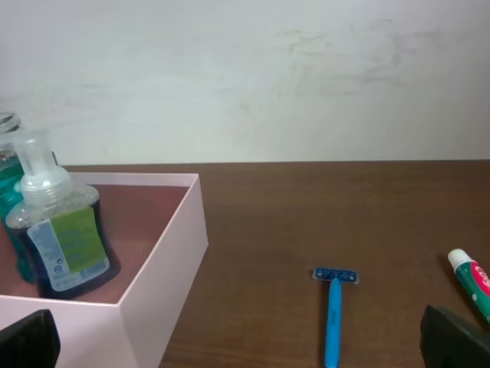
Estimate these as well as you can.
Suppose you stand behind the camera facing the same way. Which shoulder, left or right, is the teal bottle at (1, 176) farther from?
right
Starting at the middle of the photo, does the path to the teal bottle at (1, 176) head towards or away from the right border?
away from
